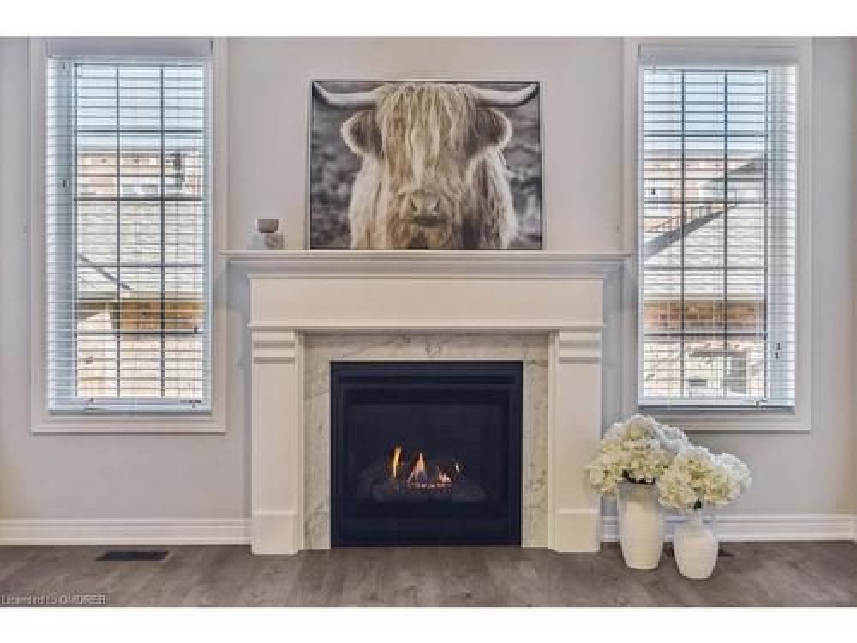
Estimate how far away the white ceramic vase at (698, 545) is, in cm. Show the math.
Edges: (695, 510), (695, 579)
Real span ≈ 28.8 cm
Span in the image = 579 - 510 = 69 px
Focal length ≈ 720 px
Depth = focal length × real span / span in the image = 720 × 28.8 / 69 = 300.5 cm
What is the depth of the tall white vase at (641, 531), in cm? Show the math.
Edges: (639, 483), (644, 570)
Real span ≈ 38.2 cm
Span in the image = √((644 - 639)² + (570 - 483)²) = 87 px
Depth = focal length × real span / span in the image = 720 × 38.2 / 87 = 316.1 cm
